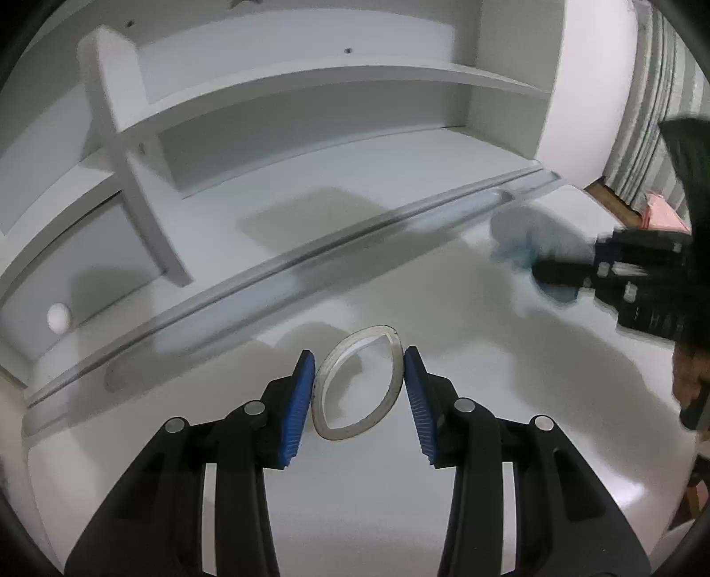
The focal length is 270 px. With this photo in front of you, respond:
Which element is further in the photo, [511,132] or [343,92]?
[511,132]

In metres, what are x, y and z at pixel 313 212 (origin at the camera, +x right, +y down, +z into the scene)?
(-0.037, -0.070, 0.229)

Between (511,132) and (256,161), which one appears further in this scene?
(511,132)

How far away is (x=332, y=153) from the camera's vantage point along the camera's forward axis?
30.4cm

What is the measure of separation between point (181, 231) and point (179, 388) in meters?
0.141

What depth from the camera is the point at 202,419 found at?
12.5cm

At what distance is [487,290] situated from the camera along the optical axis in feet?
0.587

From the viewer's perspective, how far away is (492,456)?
0.053 m

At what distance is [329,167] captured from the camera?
0.281 m

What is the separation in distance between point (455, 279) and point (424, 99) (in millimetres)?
317

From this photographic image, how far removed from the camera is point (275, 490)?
10.3 cm

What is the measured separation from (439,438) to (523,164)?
41.6cm

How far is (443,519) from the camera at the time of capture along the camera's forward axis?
0.093 metres

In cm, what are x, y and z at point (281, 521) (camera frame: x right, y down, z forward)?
(-3.6, 11.2, 9.4)

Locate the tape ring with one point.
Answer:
(356, 384)

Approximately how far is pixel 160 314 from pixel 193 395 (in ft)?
0.238

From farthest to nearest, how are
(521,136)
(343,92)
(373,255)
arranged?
(521,136), (343,92), (373,255)

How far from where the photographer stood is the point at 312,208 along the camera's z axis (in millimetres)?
232
